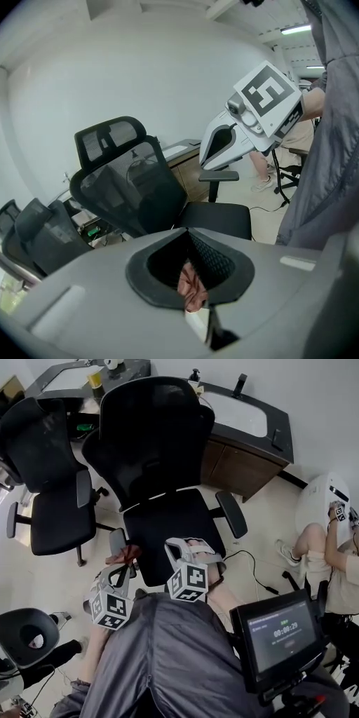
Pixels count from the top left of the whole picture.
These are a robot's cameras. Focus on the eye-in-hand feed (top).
- what is the distance from camera to the point at 193,110 minus the distance to the point at 162,190
Tell me briefly.
- About 0.595 metres.
- From the point at 261,200, how far is the point at 193,110? Tell me briefly.
- My estimate is 1.381 metres.
- So how far away from us is the point at 177,153 in this picture? Tell me briefly.
- About 0.941 metres.
- What's the distance from my viewpoint to the point at 261,200? Tell me briefly.
- That's 1.018 metres.
- how far the point at 137,195 from the point at 263,223
Tell me briefly.
- About 1.120 metres.
- From the camera, how far is the point at 137,195? Tell me briefly.
- Its depth is about 0.491 metres.
- What's the depth of the point at 173,99 in this frame? Tell me briefly.
- Roughly 1.075 metres.
- how about the point at 263,223, is it farther than 2 metres from the camera
Return a boolean.
- false
